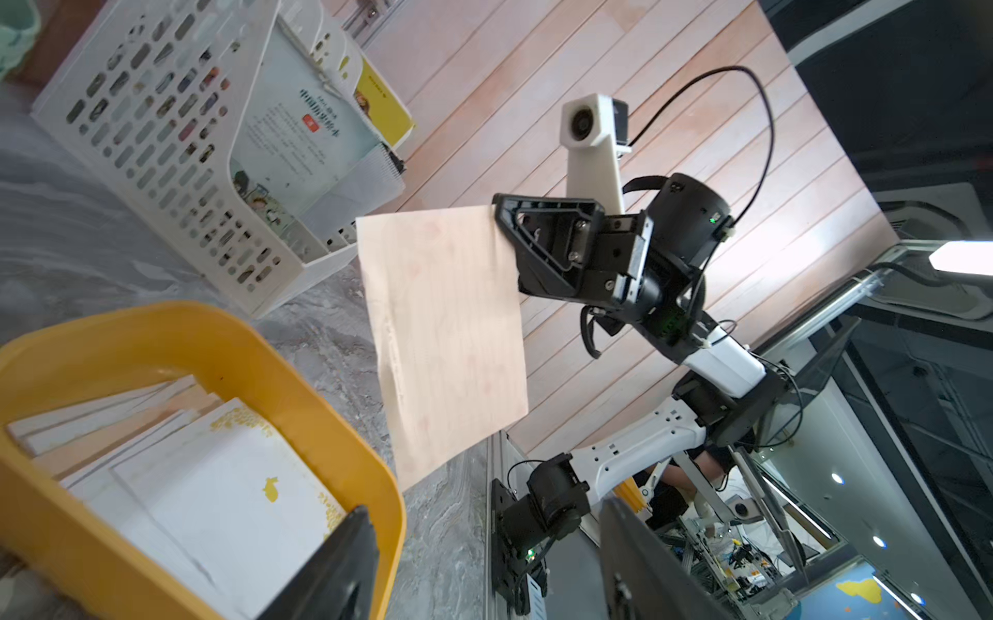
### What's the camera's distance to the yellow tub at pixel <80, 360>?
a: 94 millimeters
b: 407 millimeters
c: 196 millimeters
c

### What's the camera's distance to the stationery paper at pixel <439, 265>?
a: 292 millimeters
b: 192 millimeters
b

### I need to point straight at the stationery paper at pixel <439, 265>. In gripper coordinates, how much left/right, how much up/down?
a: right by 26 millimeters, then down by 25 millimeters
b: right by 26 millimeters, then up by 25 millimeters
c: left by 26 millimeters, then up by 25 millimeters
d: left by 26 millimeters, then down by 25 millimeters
c

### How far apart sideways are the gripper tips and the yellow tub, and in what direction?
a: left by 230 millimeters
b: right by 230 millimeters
a

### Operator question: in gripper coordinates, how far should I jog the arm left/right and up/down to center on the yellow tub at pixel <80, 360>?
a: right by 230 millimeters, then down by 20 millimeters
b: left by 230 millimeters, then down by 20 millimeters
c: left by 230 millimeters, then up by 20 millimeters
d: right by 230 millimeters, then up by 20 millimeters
b

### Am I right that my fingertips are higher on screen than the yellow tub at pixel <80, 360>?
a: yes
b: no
b

